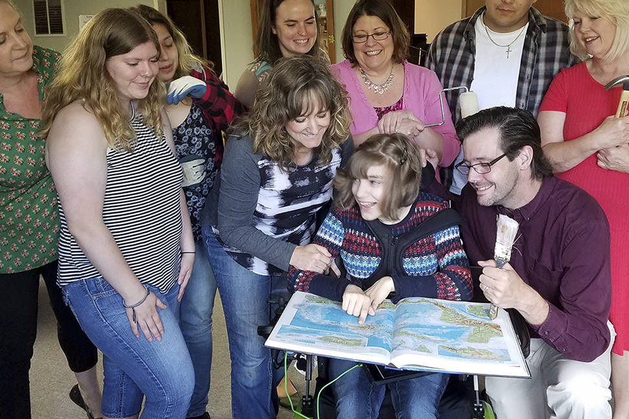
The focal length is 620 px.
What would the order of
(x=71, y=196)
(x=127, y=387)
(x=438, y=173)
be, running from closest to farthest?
(x=71, y=196), (x=127, y=387), (x=438, y=173)

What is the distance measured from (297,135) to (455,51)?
1.09 metres

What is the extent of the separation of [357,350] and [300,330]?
0.19 meters

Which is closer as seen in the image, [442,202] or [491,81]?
[442,202]

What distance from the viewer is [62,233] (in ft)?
5.64

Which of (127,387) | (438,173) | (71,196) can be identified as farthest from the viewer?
(438,173)

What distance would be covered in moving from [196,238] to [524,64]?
4.71ft

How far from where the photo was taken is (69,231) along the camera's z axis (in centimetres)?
163

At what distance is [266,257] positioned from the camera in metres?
1.84

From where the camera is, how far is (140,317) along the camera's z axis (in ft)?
5.49

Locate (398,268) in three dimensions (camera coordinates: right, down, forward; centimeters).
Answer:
(25, 18, 184)

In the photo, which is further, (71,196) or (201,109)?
(201,109)

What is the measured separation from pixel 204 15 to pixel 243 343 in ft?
25.8

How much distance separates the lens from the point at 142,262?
68.2 inches

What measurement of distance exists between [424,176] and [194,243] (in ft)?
2.59

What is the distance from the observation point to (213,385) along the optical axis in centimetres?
287

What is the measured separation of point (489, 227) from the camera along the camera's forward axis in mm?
1934

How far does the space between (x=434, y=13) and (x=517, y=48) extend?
5.59 meters

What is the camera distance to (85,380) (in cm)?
238

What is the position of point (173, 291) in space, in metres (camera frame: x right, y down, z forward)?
(-0.44, 0.25, 1.91)

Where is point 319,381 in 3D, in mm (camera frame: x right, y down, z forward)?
(13, 514, 1840)

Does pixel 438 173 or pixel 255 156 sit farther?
pixel 438 173

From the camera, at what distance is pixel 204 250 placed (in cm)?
219
